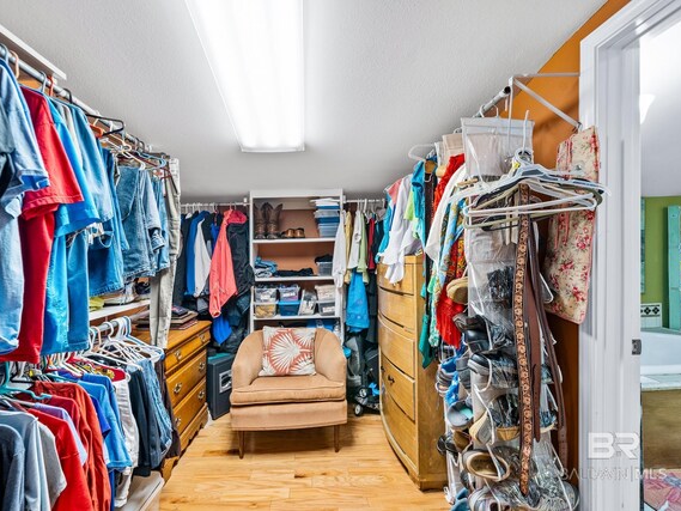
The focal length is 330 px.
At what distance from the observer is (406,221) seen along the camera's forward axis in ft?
6.77

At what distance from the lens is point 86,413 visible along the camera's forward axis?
1067 mm

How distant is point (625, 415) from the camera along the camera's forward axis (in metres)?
1.09

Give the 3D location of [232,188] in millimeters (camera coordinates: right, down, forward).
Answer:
(-952, -589, 2837)

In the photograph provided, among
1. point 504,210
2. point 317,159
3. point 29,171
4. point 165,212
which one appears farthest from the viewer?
point 317,159

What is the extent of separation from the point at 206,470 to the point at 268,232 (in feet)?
6.17

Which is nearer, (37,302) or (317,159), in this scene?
(37,302)

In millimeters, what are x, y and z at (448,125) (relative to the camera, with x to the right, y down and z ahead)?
(582, -713, 1828)

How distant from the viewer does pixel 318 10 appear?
1.03 meters

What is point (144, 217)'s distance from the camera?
4.65 feet

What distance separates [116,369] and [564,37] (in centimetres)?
212

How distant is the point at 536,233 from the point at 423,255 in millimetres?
757

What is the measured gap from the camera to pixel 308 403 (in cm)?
227

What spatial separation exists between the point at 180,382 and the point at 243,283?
96 cm

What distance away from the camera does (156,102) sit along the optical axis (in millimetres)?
1502

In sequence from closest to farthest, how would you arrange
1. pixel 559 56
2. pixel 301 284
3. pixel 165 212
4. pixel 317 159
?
pixel 559 56
pixel 165 212
pixel 317 159
pixel 301 284

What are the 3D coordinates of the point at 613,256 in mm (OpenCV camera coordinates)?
(841, 3, 1063)

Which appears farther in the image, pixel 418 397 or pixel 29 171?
pixel 418 397

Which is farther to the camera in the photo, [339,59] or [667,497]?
[667,497]

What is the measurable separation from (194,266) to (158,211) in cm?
137

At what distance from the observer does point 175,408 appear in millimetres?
2129

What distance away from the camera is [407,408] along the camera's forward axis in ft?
6.67

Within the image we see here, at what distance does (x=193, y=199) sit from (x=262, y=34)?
94.5 inches
